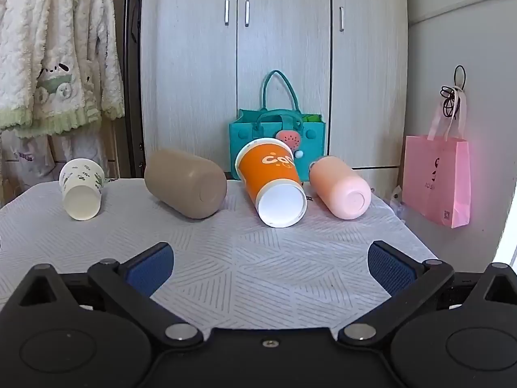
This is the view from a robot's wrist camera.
When swapping the paper cup at (264, 163) and the pink cup at (343, 190), which object travels toward the right of the frame: the pink cup at (343, 190) or the paper cup at (264, 163)? Format: JSON
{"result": "the paper cup"}
Suppose a camera move to centre the pink cup at (343, 190) is too small. Which side of centre will the pink cup at (343, 190) still be on, left or right? Format: JSON
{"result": "right"}
